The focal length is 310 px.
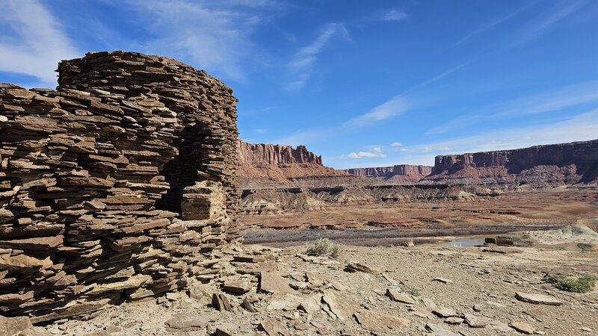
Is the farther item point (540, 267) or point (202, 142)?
point (540, 267)

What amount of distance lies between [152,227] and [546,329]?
11.3 meters

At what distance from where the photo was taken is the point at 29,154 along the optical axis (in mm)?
5734

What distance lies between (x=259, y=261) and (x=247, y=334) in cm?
479

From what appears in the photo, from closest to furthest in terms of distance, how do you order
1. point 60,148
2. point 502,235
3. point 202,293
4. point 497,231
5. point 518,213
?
point 60,148, point 202,293, point 502,235, point 497,231, point 518,213

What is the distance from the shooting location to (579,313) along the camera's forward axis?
10.2 m

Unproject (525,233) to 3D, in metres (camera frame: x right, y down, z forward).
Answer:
(25.47, 7.34, 34.91)

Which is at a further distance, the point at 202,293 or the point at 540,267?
the point at 540,267

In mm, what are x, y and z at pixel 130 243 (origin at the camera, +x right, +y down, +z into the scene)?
(-3868, 1741, 7137)

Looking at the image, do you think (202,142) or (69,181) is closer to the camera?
(69,181)

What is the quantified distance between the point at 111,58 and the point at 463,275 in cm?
1708

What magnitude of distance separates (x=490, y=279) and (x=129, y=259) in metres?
14.8

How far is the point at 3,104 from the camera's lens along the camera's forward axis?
5457 millimetres

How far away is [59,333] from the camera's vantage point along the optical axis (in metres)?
5.92

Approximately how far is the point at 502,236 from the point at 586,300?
88.4ft

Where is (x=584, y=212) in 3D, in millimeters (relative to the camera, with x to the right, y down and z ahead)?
(59035, 9207, 64375)

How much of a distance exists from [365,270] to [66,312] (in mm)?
9810

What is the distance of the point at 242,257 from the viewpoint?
437 inches

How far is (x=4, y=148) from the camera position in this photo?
5.48m

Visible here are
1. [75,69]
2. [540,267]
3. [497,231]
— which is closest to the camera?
[75,69]

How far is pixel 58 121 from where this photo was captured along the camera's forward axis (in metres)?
6.21

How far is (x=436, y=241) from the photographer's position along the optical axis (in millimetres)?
39031

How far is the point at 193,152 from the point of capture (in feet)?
38.5
